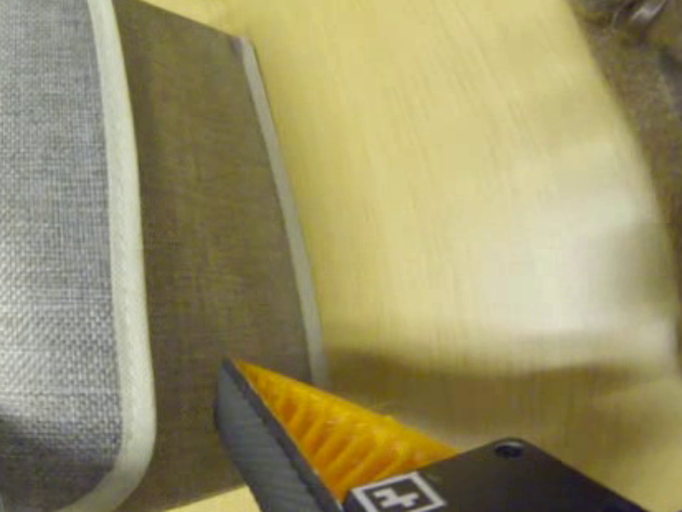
Q: what is distance between the woven grey fabric box at pixel [53, 228] and the smooth wooden table at pixel [449, 96]
[centimetres] Just the number.
A: 19.2
Q: Which is the more distant of the spot at [398, 469] and the smooth wooden table at pixel [449, 96]?
A: smooth wooden table at pixel [449, 96]
Q: The woven grey fabric box at pixel [53, 228] or the spot at [156, 116], farther from camera?
A: spot at [156, 116]
Q: I'm trying to figure out if the spot at [471, 319] or the spot at [103, 279] is closer to the camera. Which?
A: spot at [103, 279]
Q: i need the depth for the spot at [177, 114]
[centimetres] Just the number.
A: 21.8
Q: The spot at [255, 56] — depth (centimetres)? Just the number.
A: 30.9
Q: Does the spot at [436, 177] lie beyond 16 centimeters of the camera?
A: Yep
